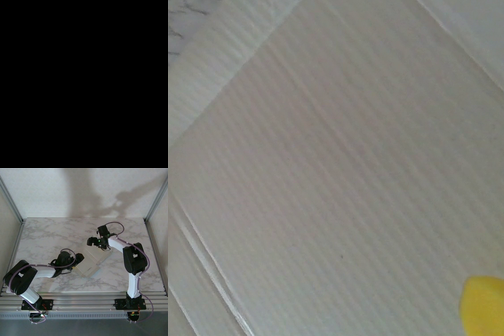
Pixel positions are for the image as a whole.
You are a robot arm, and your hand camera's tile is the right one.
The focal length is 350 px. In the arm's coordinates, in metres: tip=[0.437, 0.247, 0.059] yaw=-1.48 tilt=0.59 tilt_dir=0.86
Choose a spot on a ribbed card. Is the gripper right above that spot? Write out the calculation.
Ribbed card: at (358, 164)
Going straight down, the gripper lands at: (337, 251)
Offset right in the picture ≈ 0.008 m
Offset up in the picture ≈ 0.032 m
Picture right, in the arm's axes = (cos(yaw), sin(yaw)) = (cos(-1.48), sin(-1.48)) = (0.091, -0.996)
Picture up, in the arm's axes = (-sin(yaw), cos(yaw)) = (0.996, 0.091)
Move = offset right * picture right + offset up * picture up = 0.008 * (0.091, -0.996) + 0.032 * (0.996, 0.091) = (0.033, -0.005) m
Goal = tip + move = (0.437, 0.247) + (0.033, -0.005) = (0.470, 0.242) m
Distance to move = sqrt(0.033^2 + (-0.005)^2) = 0.033 m
Lined up (within 0.02 m)? 0.033 >= 0.02, so no
